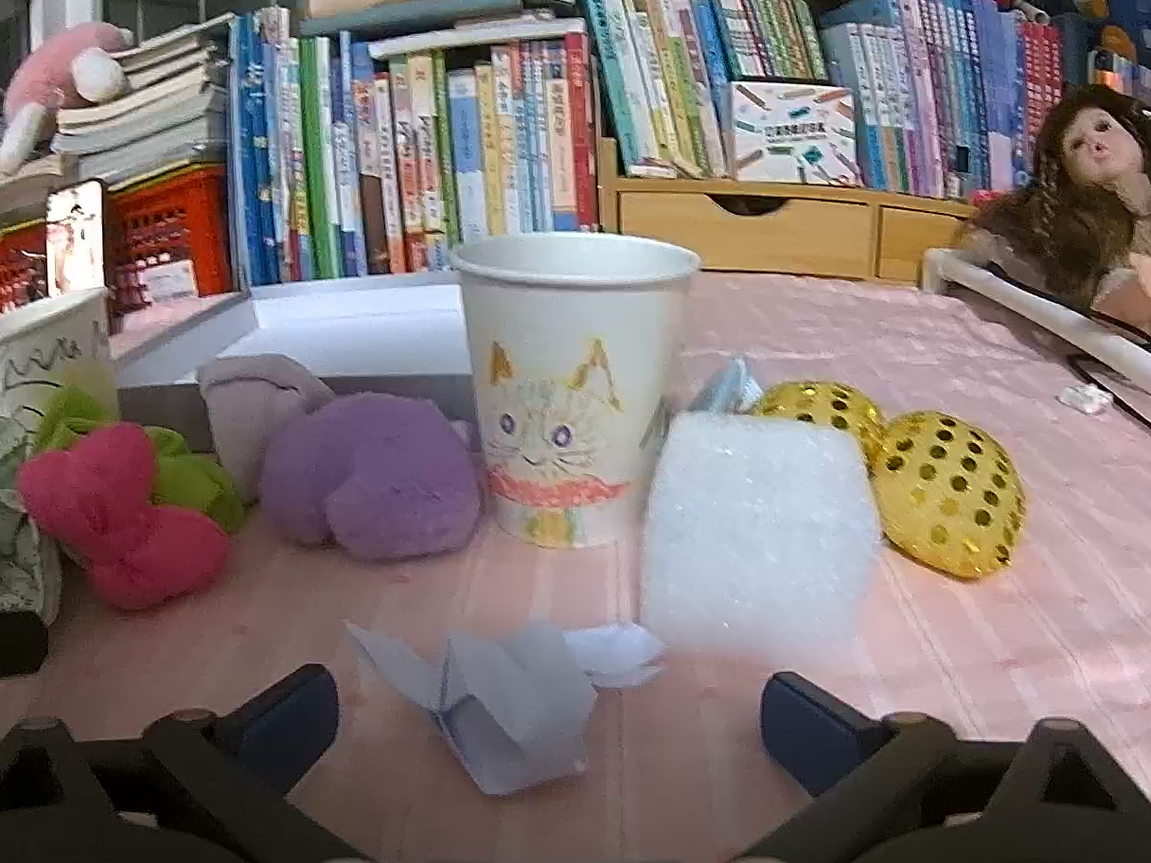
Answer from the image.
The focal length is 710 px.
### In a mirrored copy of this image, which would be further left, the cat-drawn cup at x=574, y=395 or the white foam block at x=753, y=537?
The white foam block

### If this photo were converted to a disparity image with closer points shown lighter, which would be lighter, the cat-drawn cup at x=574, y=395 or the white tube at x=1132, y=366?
The cat-drawn cup

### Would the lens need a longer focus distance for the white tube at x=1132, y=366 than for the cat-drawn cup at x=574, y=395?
Yes

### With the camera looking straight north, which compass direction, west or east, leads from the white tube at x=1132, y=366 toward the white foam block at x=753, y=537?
West

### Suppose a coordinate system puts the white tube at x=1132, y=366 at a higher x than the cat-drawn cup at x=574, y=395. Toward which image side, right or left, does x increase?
Right

